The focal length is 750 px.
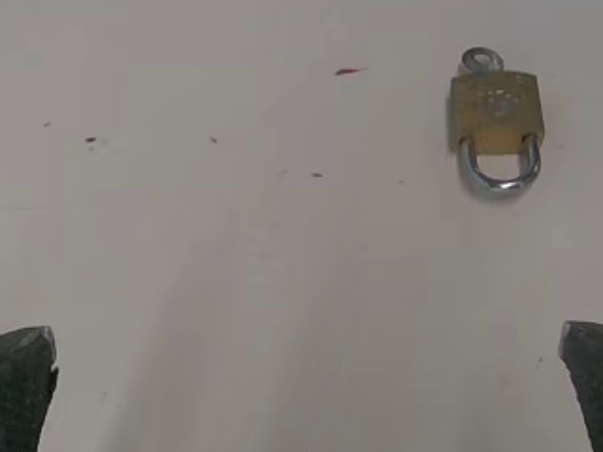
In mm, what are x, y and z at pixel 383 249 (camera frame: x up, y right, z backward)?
(-6, 21, -194)

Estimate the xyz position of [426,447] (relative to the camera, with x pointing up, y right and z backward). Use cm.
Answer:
(-4.7, 2.7, -15.8)

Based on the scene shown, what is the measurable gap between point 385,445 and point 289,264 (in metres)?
0.055

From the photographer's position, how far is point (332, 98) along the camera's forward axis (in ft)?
0.755

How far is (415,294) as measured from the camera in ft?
0.604

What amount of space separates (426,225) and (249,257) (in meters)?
0.047

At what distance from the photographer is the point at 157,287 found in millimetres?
194

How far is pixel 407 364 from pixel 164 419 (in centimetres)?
5.8

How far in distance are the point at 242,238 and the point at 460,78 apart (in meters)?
0.078

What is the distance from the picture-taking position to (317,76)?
23.7 centimetres

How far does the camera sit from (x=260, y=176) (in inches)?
8.45

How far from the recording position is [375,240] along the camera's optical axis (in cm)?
19.6

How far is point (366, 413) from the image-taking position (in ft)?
0.545

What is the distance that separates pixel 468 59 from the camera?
0.754 ft

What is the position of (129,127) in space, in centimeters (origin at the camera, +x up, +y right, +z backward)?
(3.1, -5.4, -23.2)

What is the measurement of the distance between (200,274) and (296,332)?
0.032m

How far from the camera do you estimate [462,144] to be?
0.208 metres

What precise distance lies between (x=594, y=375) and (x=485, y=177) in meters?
0.109
